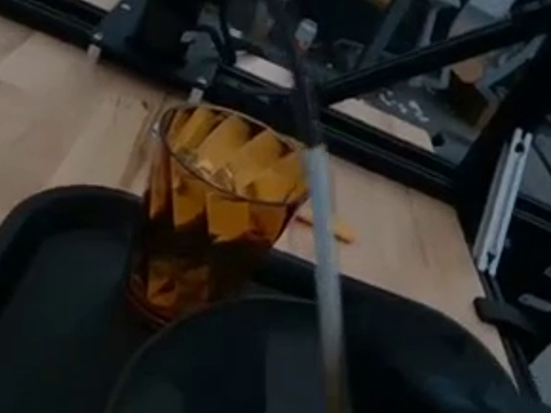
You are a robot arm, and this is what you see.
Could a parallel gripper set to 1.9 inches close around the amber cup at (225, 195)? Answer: No
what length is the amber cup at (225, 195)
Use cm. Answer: 11.5
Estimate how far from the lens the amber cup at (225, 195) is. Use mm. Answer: 296
